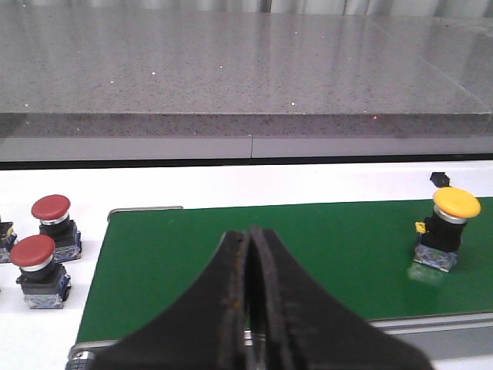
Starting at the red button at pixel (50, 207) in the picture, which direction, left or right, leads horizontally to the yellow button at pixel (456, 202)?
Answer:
right
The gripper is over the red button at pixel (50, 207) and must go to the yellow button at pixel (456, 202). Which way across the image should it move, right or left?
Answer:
right
